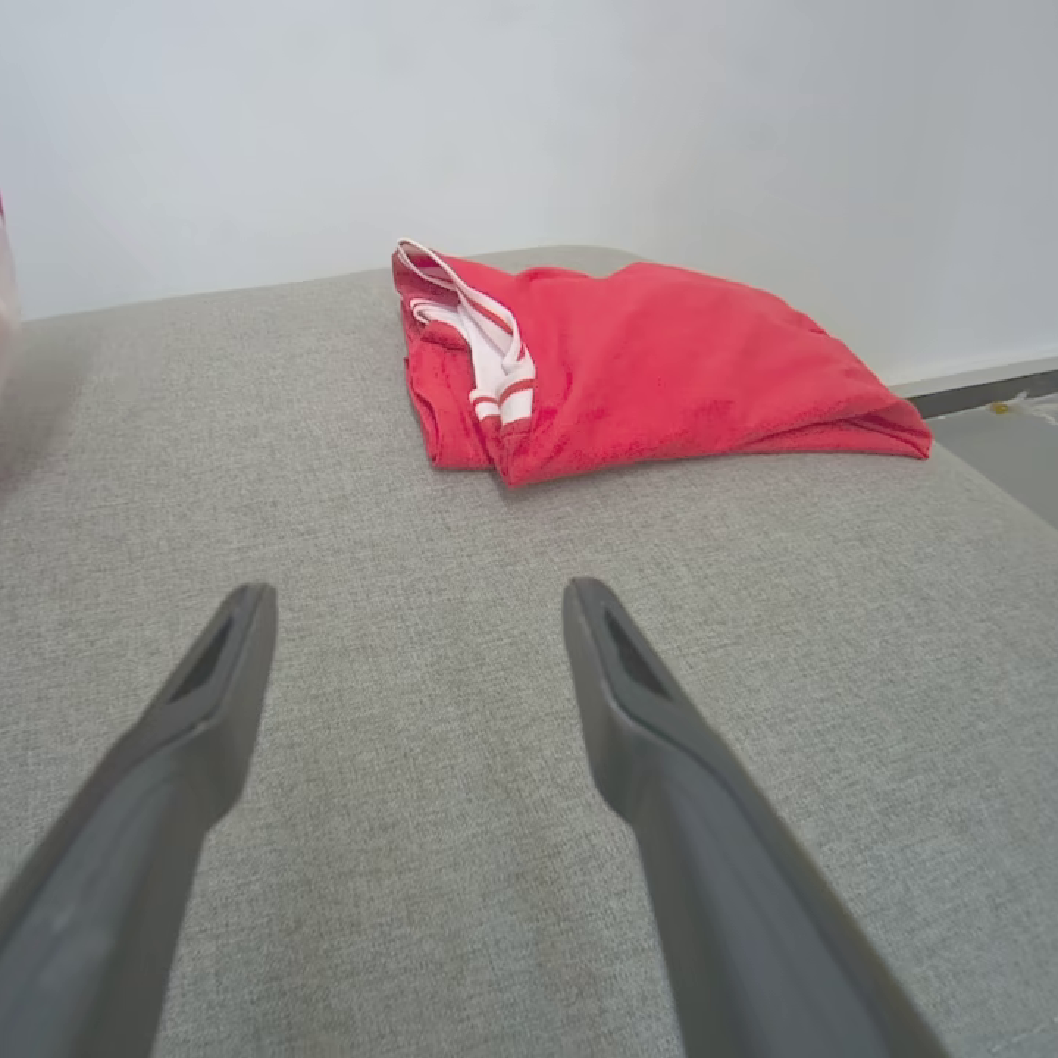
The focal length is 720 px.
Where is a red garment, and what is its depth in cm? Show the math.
Location: (578, 372)
Opposite edges: (407, 358), (907, 403)
Apparent span = sqrt((907 - 407)^2 + (403 - 358)^2) = 502 px
Physical span: about 20.6 cm
Depth = focal length * physical span / apparent span = 720 * 20.6 / 502 = 29.5 cm
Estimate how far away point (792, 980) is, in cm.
5.8
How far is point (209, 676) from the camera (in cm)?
9.1
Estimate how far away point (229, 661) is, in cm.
9.2
